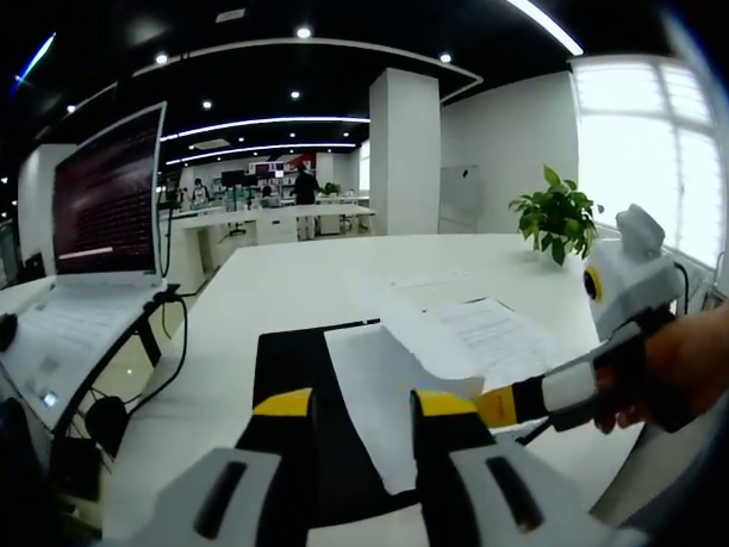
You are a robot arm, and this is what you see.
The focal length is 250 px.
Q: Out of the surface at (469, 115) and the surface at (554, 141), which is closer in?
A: The surface at (554, 141), by the look of it.
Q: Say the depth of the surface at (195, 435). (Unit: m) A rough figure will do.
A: 0.19 m, roughly.
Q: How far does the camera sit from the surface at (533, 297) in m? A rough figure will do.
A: Its depth is about 0.52 m.
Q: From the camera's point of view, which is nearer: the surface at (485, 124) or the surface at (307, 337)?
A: That's the surface at (307, 337).
